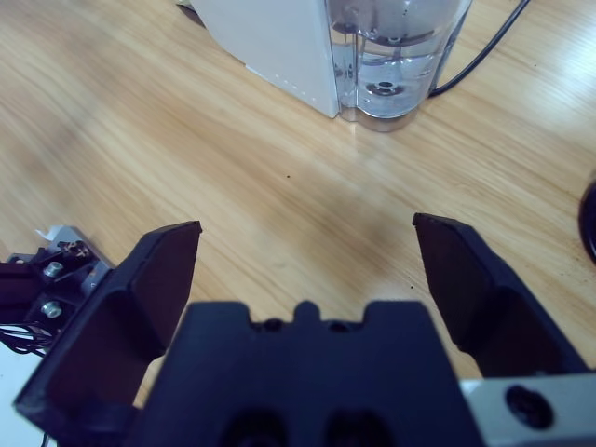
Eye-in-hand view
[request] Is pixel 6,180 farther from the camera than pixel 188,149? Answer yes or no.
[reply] yes
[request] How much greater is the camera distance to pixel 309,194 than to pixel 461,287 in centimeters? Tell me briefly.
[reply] by 19.4 centimeters
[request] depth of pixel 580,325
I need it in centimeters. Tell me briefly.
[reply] About 22.0 centimeters from the camera.
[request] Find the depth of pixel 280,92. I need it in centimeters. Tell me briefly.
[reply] Somewhere near 30.2 centimeters.
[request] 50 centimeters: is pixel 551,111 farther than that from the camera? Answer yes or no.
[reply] no
